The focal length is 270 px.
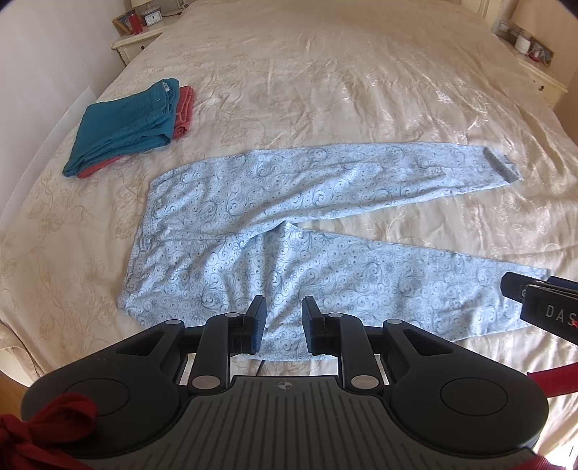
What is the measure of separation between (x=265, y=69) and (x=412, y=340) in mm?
731

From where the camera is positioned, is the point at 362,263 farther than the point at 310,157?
No

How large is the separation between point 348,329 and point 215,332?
47mm

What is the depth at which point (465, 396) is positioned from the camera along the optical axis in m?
0.05

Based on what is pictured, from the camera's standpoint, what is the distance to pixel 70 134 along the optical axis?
0.56 m

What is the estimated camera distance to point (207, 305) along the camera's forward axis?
372 millimetres

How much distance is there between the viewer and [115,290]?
1.278 feet

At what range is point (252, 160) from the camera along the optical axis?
47.0 centimetres

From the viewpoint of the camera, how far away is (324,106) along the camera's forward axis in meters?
0.53

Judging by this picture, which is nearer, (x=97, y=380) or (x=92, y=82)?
(x=97, y=380)

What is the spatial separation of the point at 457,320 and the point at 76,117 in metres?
1.78

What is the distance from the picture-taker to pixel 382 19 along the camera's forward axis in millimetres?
764

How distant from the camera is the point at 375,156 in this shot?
46.3 cm

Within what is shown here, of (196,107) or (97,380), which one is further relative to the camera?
(196,107)

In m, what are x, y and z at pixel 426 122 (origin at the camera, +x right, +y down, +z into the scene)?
(0.316, -0.269, 0.499)

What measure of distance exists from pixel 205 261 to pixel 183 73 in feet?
1.99

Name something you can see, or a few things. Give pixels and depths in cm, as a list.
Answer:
- cream bedspread (325, 72): 59.1 cm

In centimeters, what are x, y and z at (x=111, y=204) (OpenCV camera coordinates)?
(-35.2, -7.9, 46.5)
